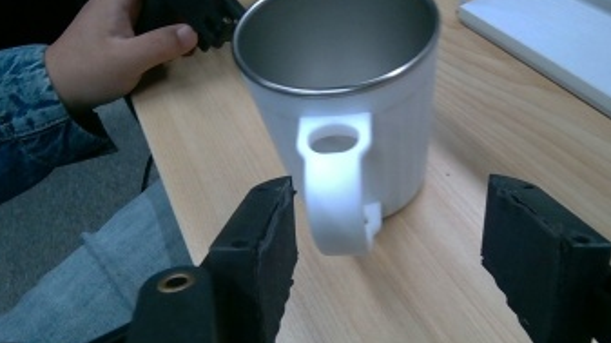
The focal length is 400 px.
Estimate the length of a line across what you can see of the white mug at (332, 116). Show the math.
True size ≈ 7.3 cm
Opposite edges: (273, 142), (435, 72)
Apparent size = √((435 - 273)² + (142 - 72)²) = 176 px
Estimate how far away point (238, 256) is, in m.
0.070
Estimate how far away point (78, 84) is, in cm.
28.5
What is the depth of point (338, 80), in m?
0.200
